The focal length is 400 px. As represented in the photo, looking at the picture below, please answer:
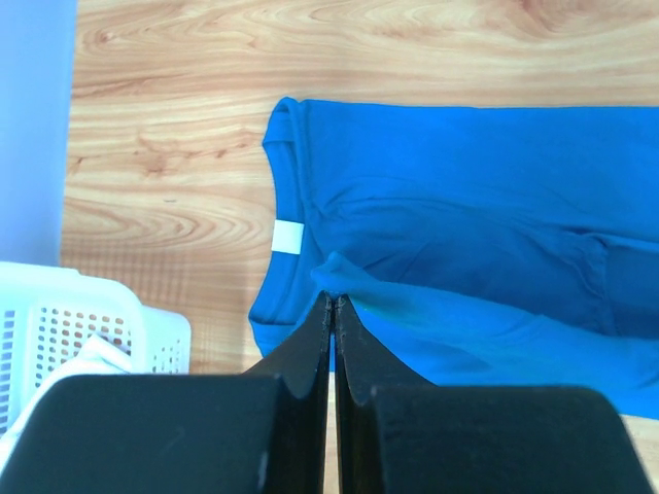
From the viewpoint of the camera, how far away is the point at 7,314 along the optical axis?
15.33 inches

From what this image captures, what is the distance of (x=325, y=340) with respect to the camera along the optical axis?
0.099 m

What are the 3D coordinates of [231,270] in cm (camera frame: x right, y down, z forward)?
(-9.2, 1.8, 35.0)

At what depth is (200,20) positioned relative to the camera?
1.197ft

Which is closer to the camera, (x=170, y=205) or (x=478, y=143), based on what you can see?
(x=478, y=143)

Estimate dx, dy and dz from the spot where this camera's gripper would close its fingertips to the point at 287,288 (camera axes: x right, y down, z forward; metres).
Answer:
(-0.039, 0.012, 0.183)

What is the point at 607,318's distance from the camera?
26.9 centimetres

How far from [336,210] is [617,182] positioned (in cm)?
19.9

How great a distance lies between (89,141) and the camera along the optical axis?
39.4 cm

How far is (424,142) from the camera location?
0.306m

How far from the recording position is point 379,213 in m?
0.313

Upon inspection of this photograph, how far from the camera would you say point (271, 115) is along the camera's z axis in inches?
13.12

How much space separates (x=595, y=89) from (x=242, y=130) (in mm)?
274

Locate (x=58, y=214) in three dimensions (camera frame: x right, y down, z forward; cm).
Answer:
(-28.8, -3.7, 41.1)

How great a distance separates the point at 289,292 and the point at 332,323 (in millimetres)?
219

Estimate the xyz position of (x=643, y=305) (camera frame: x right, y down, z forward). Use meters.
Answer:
(0.205, 0.037, 0.265)

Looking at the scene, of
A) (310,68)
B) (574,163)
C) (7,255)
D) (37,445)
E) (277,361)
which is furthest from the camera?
(7,255)

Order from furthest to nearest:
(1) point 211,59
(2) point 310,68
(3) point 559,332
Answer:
1. (1) point 211,59
2. (2) point 310,68
3. (3) point 559,332

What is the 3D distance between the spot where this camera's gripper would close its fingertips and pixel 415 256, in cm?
16.9

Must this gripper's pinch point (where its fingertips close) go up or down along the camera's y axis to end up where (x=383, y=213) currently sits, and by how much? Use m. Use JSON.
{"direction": "up", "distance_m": 0.049}

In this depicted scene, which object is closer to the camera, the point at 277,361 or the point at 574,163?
the point at 277,361

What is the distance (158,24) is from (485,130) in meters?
0.317

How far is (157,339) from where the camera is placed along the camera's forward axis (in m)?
0.284

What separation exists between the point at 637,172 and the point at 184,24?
0.392 metres

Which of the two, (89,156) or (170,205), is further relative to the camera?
(89,156)

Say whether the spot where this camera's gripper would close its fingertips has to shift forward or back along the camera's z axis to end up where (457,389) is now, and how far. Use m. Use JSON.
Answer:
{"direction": "back", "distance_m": 0.116}

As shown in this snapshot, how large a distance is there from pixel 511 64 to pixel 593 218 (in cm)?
12.7
